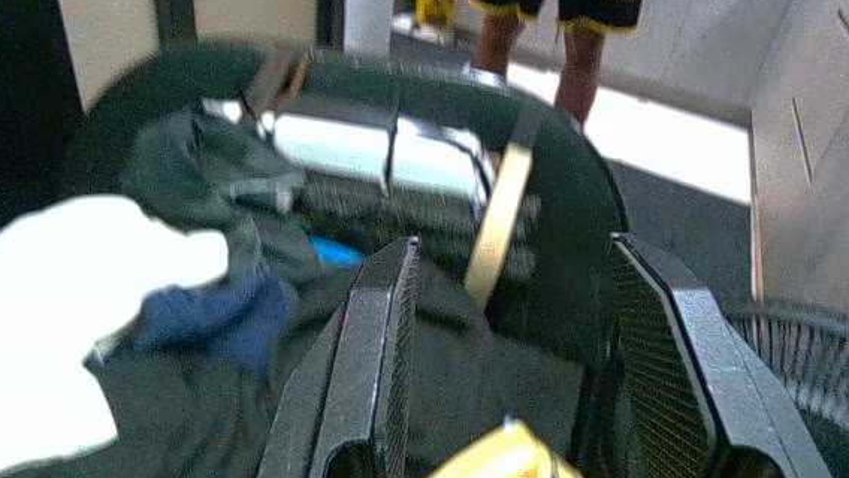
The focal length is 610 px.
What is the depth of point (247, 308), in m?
0.272
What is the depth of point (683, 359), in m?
0.076
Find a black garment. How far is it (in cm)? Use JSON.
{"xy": [201, 171], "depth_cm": 31.1}
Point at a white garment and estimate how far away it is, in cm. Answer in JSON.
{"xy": [65, 275], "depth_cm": 23.9}
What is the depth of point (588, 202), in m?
0.396
